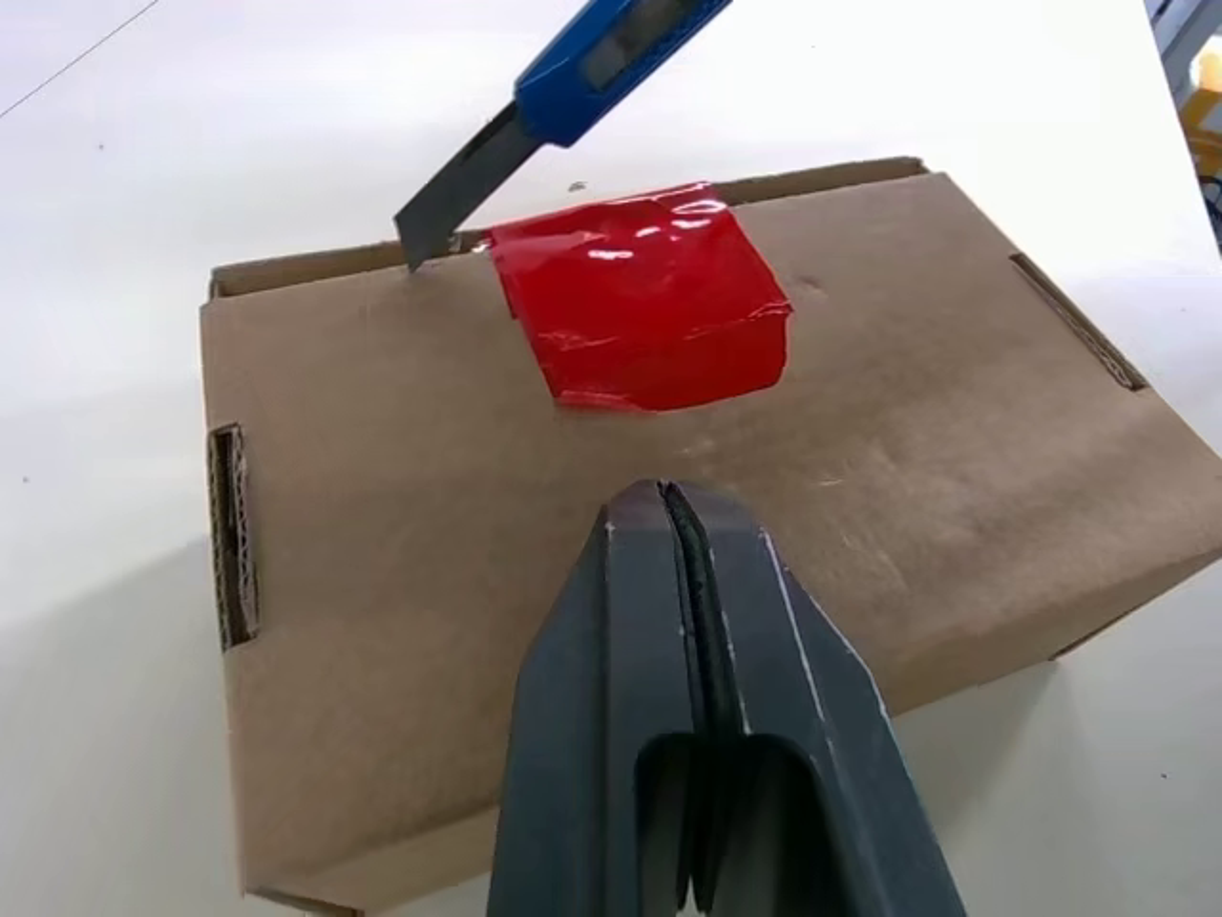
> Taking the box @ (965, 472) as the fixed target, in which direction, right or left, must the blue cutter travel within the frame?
Right.
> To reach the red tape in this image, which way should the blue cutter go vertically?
Down.
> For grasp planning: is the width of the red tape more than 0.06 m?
No.
